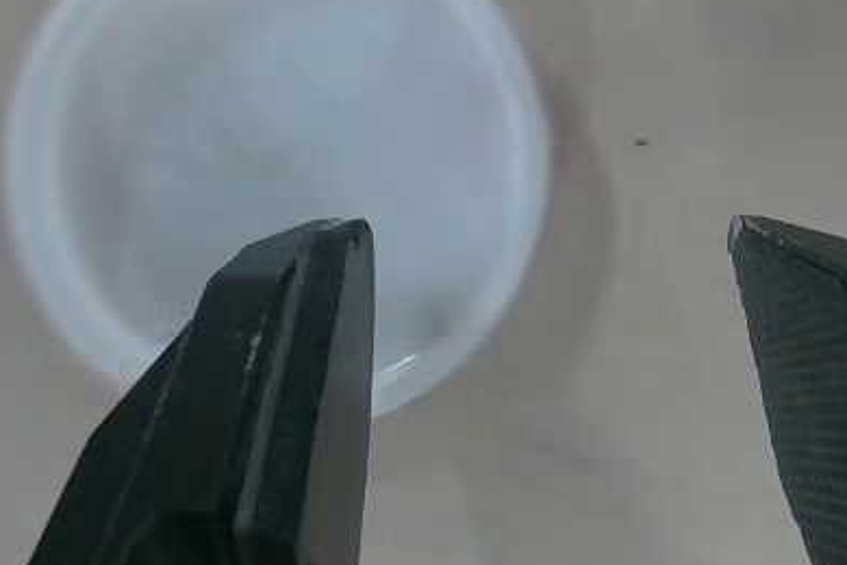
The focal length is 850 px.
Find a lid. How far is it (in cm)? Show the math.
Position in the image: (274, 131)
Edges: (8, 111), (548, 186)
Apparent size = √((548 - 8)² + (186 - 111)²) = 545 px
Actual size ≈ 7.4 cm
Distance = focal length · actual size / apparent size = 850 · 7.4 / 545 = 11.5 cm
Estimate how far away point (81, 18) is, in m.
0.114
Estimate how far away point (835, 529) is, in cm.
7.6
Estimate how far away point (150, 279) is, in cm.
11.6
